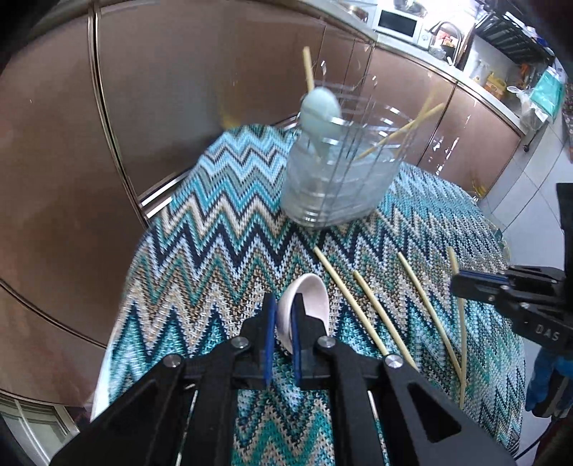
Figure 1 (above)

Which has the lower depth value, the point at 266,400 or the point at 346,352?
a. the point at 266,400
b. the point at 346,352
b

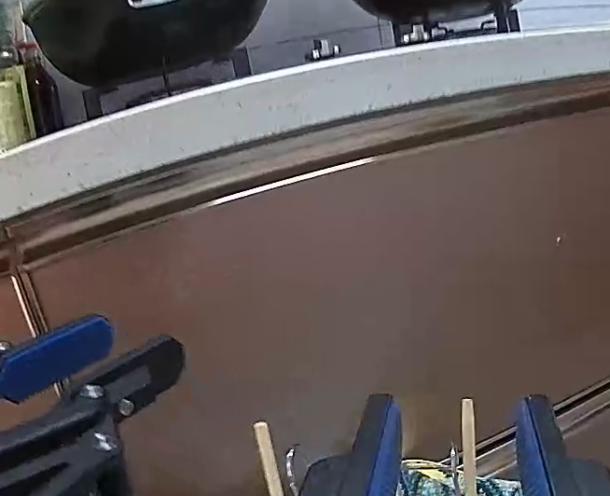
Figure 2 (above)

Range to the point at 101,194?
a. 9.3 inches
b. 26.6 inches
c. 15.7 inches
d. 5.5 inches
c

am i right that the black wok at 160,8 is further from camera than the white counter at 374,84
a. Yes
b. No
a

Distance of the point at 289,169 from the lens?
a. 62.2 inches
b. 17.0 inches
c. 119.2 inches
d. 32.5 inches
b

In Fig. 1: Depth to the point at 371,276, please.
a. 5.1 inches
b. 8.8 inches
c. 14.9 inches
b

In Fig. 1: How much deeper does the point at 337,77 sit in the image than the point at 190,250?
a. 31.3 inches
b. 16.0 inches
b

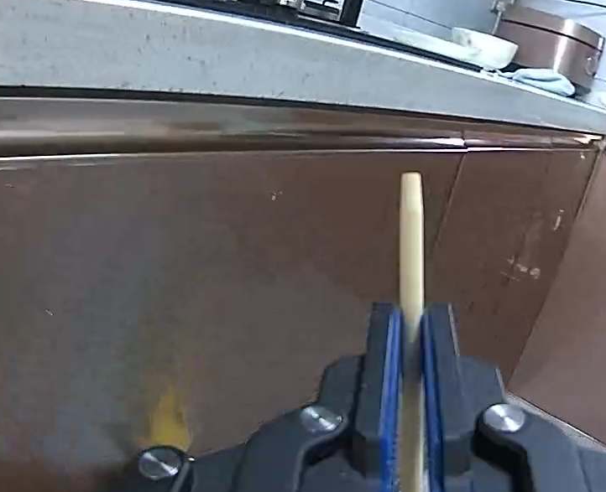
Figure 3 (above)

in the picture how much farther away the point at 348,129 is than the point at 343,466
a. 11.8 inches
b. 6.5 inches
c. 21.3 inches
a

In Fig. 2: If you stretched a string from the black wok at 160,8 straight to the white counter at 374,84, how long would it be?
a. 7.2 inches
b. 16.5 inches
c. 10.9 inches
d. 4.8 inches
c

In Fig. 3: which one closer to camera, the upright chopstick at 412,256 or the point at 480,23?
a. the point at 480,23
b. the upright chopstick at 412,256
b

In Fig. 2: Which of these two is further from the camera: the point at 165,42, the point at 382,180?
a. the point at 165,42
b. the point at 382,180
a

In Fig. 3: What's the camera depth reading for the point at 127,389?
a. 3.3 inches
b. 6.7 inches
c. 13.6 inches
c

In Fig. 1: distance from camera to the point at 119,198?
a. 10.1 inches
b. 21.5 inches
a

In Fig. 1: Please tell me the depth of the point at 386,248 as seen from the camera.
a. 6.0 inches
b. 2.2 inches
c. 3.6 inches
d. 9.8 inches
d

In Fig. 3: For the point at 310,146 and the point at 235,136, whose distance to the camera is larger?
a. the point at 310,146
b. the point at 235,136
a

